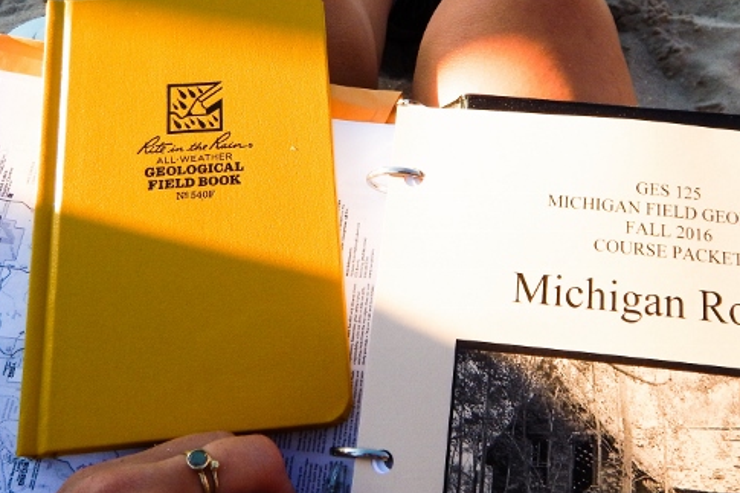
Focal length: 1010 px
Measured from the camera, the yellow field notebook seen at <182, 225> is 16.6 inches away.
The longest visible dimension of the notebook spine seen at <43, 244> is 7.3 inches.
